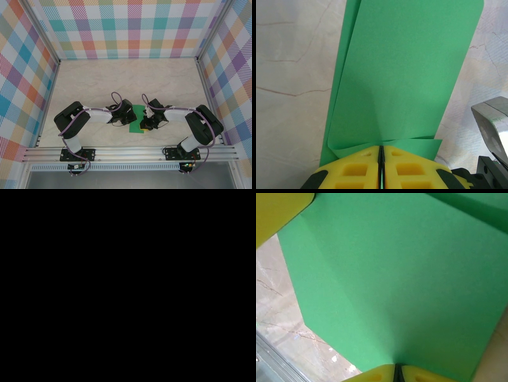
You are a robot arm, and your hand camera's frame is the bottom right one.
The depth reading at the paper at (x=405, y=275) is 6.6 cm.
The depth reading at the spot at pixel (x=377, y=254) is 7.0 cm.
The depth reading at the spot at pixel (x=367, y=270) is 7.7 cm.
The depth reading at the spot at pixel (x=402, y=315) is 7.6 cm.
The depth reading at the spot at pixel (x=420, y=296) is 6.6 cm.
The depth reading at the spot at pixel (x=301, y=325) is 15.4 cm.
